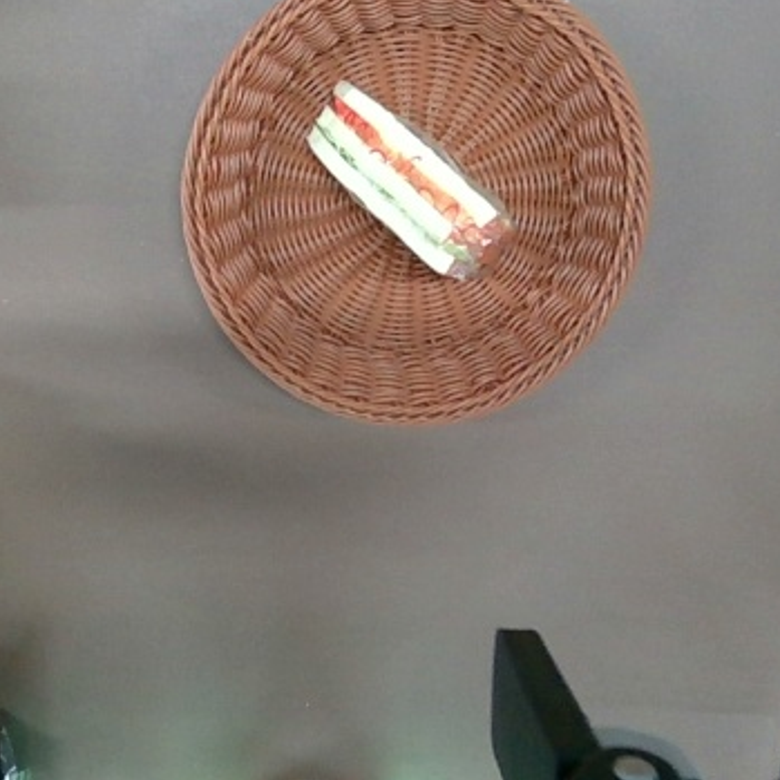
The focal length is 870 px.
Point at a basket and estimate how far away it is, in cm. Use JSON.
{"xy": [282, 276], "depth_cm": 60.1}
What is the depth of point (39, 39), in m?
0.575
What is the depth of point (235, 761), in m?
0.726
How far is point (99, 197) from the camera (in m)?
0.603
